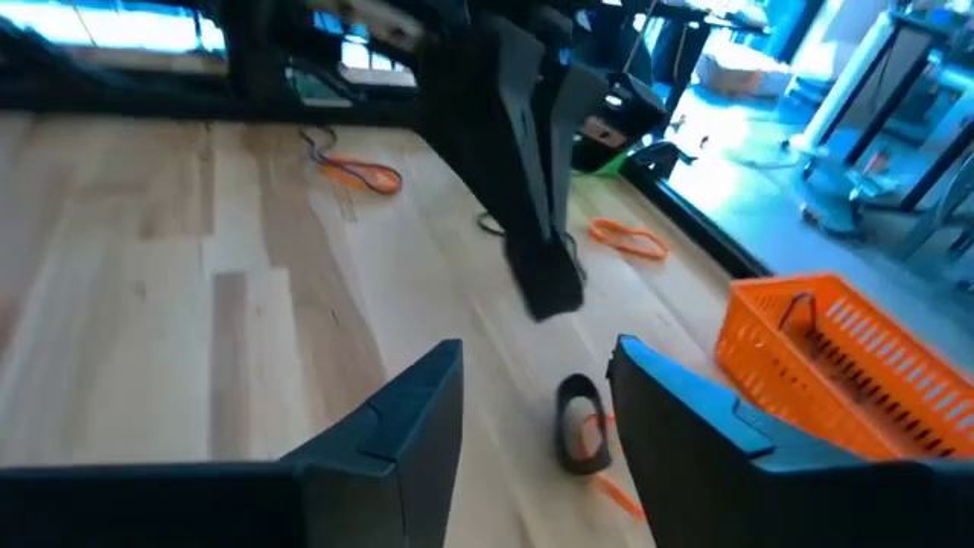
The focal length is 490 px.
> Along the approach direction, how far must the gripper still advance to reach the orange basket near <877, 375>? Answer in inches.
Roughly 7.6 in.
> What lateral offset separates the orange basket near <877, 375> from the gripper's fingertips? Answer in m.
Right 0.250 m.
